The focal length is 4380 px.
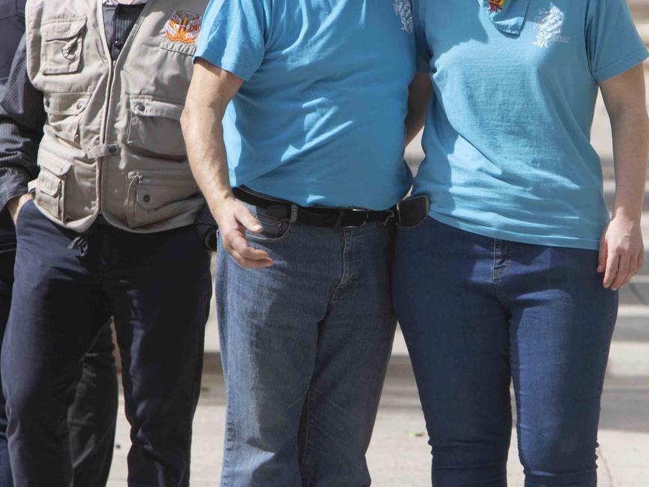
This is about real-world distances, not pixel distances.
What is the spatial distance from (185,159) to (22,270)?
0.47 metres

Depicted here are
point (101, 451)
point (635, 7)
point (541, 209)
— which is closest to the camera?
point (541, 209)

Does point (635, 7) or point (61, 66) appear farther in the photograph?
point (635, 7)

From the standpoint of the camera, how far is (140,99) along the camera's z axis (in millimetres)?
9820

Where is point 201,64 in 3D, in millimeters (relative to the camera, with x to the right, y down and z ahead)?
(-262, -382, 9369)

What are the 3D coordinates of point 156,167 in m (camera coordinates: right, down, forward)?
(-0.37, -0.17, 9.79)

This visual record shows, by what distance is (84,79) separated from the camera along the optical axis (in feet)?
32.4

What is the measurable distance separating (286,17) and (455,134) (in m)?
0.45

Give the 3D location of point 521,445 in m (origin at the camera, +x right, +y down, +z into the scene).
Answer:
(0.43, 0.44, 9.62)

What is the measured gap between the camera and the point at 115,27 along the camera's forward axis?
32.7 feet

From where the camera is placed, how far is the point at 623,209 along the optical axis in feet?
30.7

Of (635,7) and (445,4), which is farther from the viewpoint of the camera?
(635,7)

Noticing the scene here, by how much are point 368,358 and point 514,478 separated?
3.82m

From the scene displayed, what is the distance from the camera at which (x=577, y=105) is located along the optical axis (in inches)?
371

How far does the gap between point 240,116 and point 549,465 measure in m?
1.02

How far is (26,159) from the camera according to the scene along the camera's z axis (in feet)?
33.4

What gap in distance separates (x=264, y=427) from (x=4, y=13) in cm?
150

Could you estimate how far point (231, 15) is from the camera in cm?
936

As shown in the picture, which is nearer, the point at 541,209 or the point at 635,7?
the point at 541,209

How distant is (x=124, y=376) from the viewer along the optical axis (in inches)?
397

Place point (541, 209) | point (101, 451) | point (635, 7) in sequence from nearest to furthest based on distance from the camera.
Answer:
point (541, 209)
point (101, 451)
point (635, 7)

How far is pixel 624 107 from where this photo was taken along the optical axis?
9433 millimetres

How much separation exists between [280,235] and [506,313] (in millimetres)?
550
